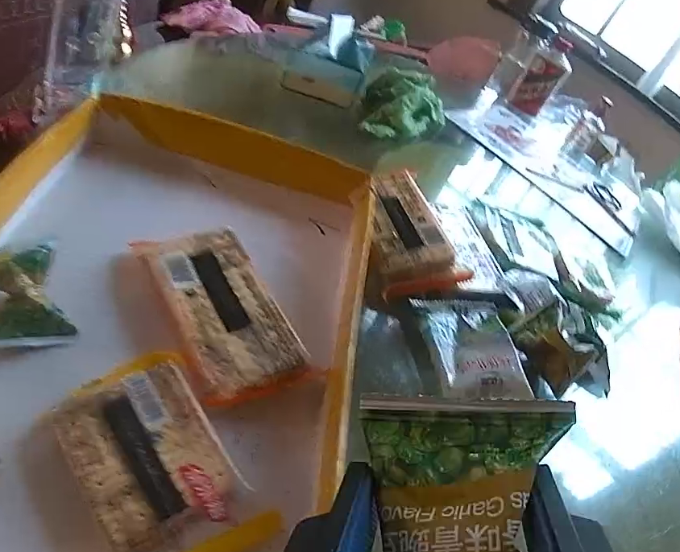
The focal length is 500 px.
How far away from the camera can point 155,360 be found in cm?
22.0

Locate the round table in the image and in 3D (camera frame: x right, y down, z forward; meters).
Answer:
(665, 448), at (0.293, 0.154, 0.362)

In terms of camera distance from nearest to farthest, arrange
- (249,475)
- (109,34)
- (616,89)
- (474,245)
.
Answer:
(249,475) → (474,245) → (109,34) → (616,89)

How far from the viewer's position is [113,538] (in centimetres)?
15.6

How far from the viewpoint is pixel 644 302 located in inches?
20.04

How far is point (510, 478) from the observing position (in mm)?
97

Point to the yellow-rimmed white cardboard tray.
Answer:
[352, 255]

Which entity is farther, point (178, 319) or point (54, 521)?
point (178, 319)

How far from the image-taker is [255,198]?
0.345 m

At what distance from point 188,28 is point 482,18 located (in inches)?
51.29

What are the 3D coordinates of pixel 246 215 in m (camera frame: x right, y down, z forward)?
(-0.064, -0.042, 0.332)

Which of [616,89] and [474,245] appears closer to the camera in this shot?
[474,245]

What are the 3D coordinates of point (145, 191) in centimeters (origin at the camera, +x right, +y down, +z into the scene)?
(-13.4, -5.9, 31.8)

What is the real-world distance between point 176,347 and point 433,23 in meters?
1.790

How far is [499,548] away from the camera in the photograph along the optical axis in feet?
0.295

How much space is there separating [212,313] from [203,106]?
0.933 ft

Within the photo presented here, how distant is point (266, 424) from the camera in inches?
9.01

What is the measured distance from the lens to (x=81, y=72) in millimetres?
445

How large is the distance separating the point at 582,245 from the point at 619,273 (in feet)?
0.200
